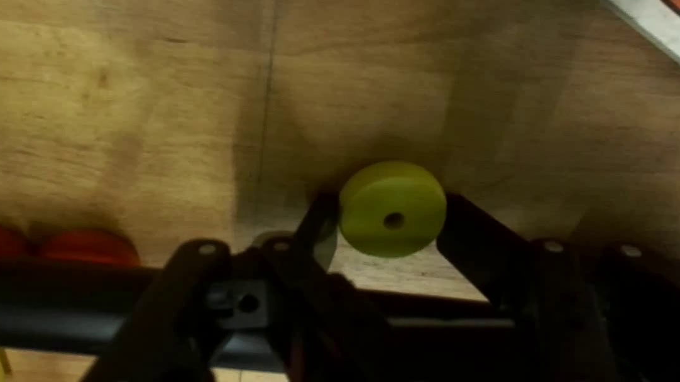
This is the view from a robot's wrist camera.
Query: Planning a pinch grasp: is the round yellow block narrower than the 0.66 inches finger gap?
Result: no
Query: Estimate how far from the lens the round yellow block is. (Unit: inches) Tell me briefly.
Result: The round yellow block sits about 5.9 inches away.
